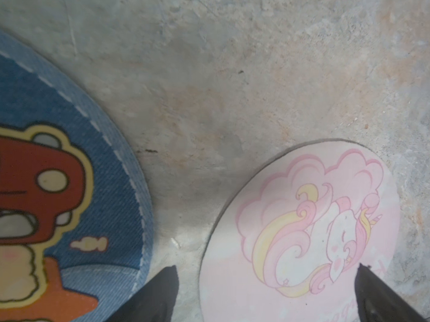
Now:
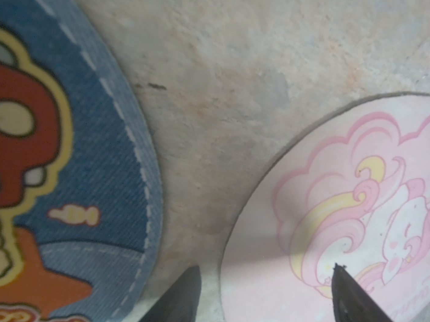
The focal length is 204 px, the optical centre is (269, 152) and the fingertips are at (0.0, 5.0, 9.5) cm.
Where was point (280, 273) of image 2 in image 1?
[246, 279]
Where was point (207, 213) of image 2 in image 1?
[187, 235]
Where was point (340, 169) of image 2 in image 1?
[284, 195]
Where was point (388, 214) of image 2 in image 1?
[326, 225]
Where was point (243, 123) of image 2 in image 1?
[211, 169]
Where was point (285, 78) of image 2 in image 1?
[239, 138]
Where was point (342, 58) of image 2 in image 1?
[277, 122]
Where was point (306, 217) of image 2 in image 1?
[262, 232]
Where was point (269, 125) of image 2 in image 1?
[230, 169]
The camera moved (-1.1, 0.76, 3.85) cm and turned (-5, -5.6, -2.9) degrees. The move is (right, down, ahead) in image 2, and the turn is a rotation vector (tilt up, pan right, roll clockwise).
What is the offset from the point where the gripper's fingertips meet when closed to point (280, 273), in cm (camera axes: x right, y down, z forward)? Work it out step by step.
Match in image 1: (246, 279)
Lens distortion: small
With the camera's turn undone = (246, 279) rotated by (5, 5.6, 2.9) degrees = (261, 254)
Parallax in x = 261 - 280 = -19 px
Pixels from centre = 261 - 269 = -8 px
Depth = (focal length * move right - pixels from centre * move ahead) / parallax = (204 * (-1.1) - (-8) * 3.85) / (-19) = (-224.4 - (-30.8)) / (-19) = -193.6 / (-19) = 10.2 cm
Right of the camera ≈ 0.6 cm
Down from the camera ≈ 5.6 cm
From the fingertips = (right, down, depth) - fingertips = (0.6, 5.6, 10.2) - (0.0, 5.0, 9.5) = (0.6, 0.6, 0.7) cm
Between the fingers? yes
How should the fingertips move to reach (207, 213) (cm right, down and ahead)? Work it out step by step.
Match in image 1: (187, 235)
Lens distortion: small
With the camera's turn undone = (187, 235) rotated by (5, 5.6, 2.9) degrees = (208, 209)
Parallax in y = 209 - 213 = -4 px, too small to triangulate
Depth by eye ≈ 8.5 cm
Right of the camera ≈ -2.6 cm
Down from the camera ≈ 2.3 cm
From the fingertips = (right, down, depth) - fingertips = (-2.6, 2.3, 8.5) - (0.0, 5.0, 9.5) = (-2.6, -2.7, -1.0) cm
Between the fingers? no
